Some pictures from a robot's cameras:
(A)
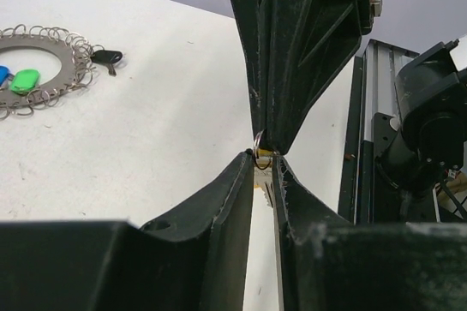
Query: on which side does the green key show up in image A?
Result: left
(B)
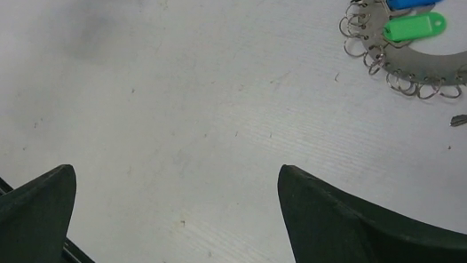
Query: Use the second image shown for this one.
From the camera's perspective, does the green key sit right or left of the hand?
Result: right
